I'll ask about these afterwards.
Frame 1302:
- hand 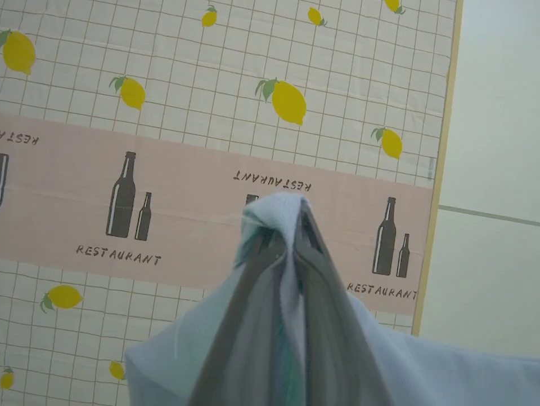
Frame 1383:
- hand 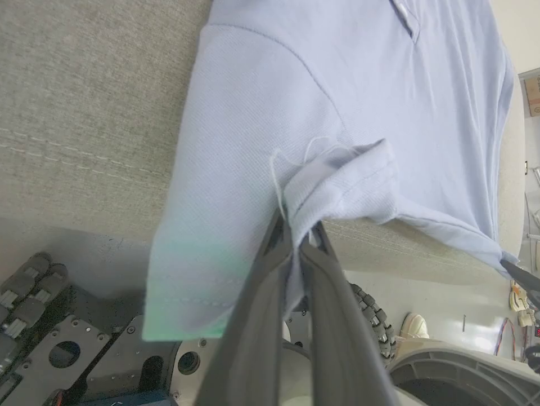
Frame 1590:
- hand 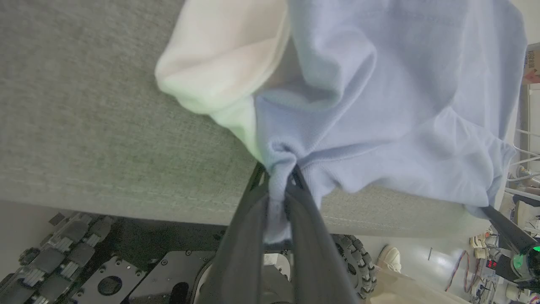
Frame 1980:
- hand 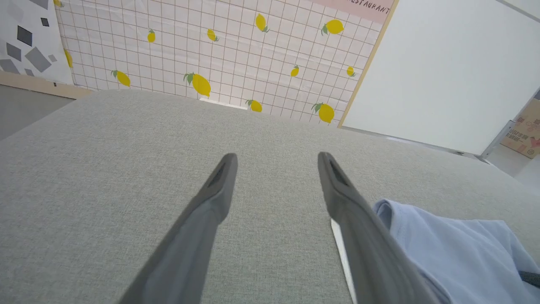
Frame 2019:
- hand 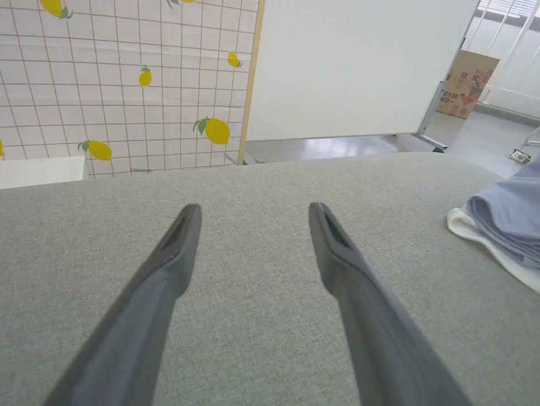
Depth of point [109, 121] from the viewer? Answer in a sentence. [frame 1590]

The range from the camera to point [109, 121] is 82 millimeters.

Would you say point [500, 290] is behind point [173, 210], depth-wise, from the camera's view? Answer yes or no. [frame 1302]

yes

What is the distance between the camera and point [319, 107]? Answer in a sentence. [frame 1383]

The distance from the camera to point [319, 107] is 152 millimeters.

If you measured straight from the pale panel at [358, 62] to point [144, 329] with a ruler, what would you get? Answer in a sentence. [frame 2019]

The distance from the pale panel at [358, 62] to point [144, 329] is 1289 millimeters.

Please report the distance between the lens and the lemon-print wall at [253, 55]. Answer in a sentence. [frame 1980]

The lemon-print wall at [253, 55] lies at roughly 841 millimeters from the camera.

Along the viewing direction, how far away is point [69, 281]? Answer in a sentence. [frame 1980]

From the lens, point [69, 281] is about 142 millimeters away.

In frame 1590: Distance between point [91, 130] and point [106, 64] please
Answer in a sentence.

Measured in 3D, the distance from point [91, 130] to point [106, 64] is 27 millimeters.

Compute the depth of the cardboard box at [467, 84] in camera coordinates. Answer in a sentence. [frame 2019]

Measured from the camera, the cardboard box at [467, 84] is 2358 millimeters away.

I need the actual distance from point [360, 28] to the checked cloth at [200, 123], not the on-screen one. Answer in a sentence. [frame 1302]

Measured in 3D, the distance from point [360, 28] to the checked cloth at [200, 123] is 425 millimeters.

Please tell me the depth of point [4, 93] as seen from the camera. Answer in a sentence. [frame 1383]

Measured from the camera, point [4, 93] is 108 millimeters away.

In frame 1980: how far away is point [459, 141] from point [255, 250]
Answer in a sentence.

distance from point [255, 250] to point [459, 141] is roughly 1679 millimeters

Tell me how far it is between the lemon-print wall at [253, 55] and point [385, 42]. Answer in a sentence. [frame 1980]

The lemon-print wall at [253, 55] and point [385, 42] sit about 638 millimeters from each other.

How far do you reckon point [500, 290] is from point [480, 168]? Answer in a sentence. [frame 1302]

Measured in 3D, the distance from point [500, 290] to point [480, 168] is 374 millimeters.

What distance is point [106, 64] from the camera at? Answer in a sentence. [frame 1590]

The camera is separated from point [106, 64] by 75 millimeters.

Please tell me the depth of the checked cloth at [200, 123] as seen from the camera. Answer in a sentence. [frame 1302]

The camera is separated from the checked cloth at [200, 123] by 579 millimeters.

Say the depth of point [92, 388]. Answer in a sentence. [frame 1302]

Seen from the camera, point [92, 388] lies at a depth of 580 millimeters.

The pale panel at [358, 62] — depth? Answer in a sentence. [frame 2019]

Seen from the camera, the pale panel at [358, 62] lies at a depth of 1130 millimeters.

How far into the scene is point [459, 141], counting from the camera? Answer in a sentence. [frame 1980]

Along the camera's viewing axis, point [459, 141] is 1301 millimeters out.

